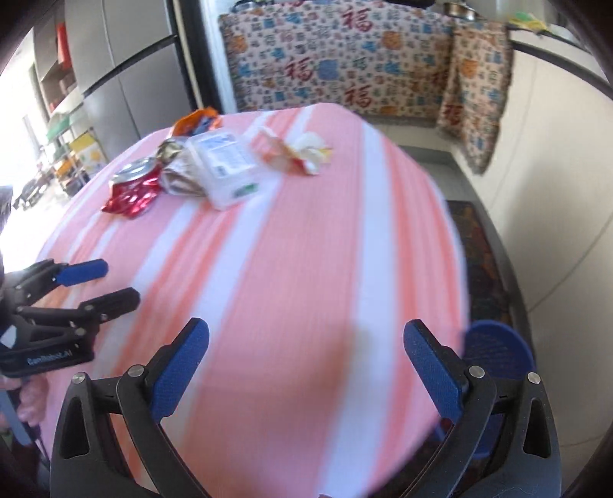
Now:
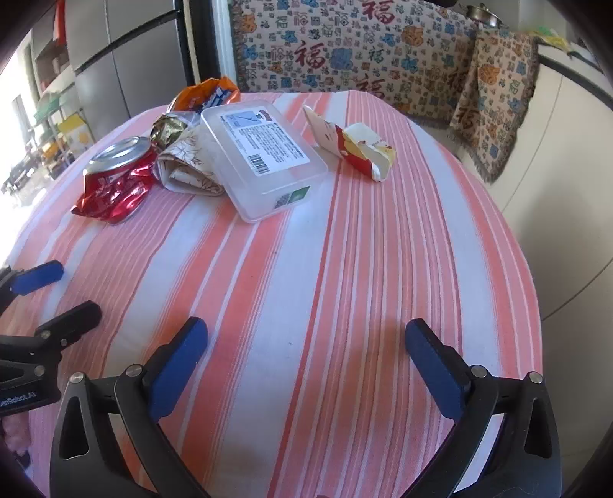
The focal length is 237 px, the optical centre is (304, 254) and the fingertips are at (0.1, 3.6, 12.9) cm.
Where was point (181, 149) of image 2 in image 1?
[177, 165]
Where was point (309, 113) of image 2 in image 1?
[264, 131]
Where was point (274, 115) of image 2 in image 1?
[238, 136]
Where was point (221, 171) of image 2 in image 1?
[202, 179]
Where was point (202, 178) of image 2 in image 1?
[192, 184]
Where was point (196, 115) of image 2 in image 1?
[188, 139]
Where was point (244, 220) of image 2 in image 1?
[216, 208]
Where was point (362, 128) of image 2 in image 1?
[310, 135]
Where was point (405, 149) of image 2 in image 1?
[346, 149]
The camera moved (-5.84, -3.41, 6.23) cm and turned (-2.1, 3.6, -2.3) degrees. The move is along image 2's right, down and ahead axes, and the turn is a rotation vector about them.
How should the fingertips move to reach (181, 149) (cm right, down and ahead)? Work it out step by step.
Same point in image 1: (177, 165)
Lens distortion: too large to triangulate
Depth by eye: about 14.8 cm
Right of the camera: about -9.2 cm
Down from the camera: about -7.9 cm
Offset = (right, down, depth) - fingertips = (-9.2, -7.9, 14.8) - (0.1, 3.6, 12.9) = (-9.3, -11.5, 1.9) cm
Is that point where the fingertips would close? no
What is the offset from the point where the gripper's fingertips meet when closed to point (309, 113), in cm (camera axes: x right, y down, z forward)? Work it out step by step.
Same point in image 1: (264, 131)
Lens distortion: too large to triangulate
Depth by eye: about 16.9 cm
Right of the camera: about 0.4 cm
Down from the camera: about -11.5 cm
Offset = (right, down, depth) - fingertips = (0.4, -11.5, 16.9) - (0.1, 3.6, 12.9) = (0.3, -15.1, 4.0) cm
Is that point where the fingertips would close? no
